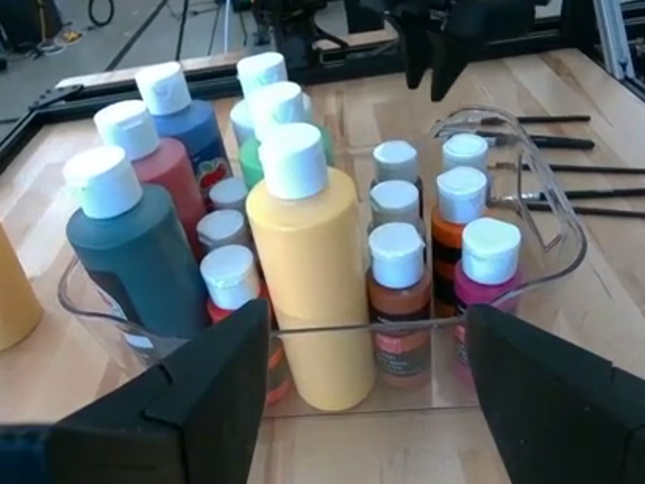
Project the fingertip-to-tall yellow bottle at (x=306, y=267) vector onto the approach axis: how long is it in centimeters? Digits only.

10.3

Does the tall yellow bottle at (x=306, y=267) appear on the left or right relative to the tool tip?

left

